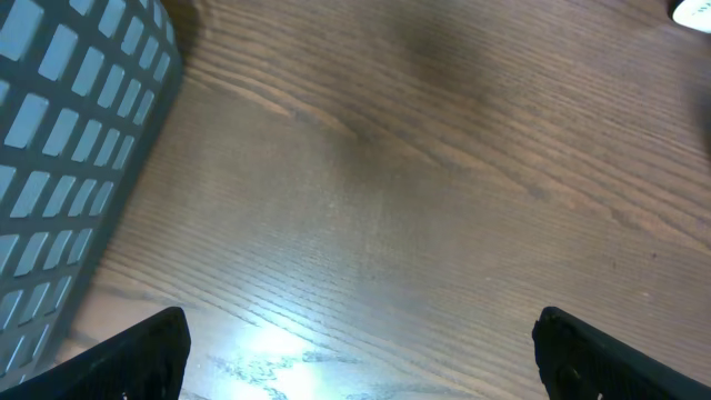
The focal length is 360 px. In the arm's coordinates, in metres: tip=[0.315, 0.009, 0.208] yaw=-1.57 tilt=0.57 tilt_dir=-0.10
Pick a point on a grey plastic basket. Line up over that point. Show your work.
Grey plastic basket: pixel (90, 59)
Spot straight below the gripper: (340, 266)
Offset right in the picture: about -0.140 m
Offset up in the picture: about 0.120 m
Picture right, in the arm's axes = (cos(yaw), sin(yaw)) = (cos(-1.57), sin(-1.57)) = (0.001, -1.000)
Picture up, in the arm's axes = (-sin(yaw), cos(yaw)) = (1.000, 0.001)
Move = offset right * picture right + offset up * picture up = -0.140 * (0.001, -1.000) + 0.120 * (1.000, 0.001) = (0.120, 0.140) m
New position = tip + move = (0.315, 0.009) + (0.120, 0.140) = (0.435, 0.149) m
Length of the move = sqrt(0.120^2 + 0.140^2) = 0.184 m
Lined up already (within 0.02 m)? 0.184 >= 0.02, so no
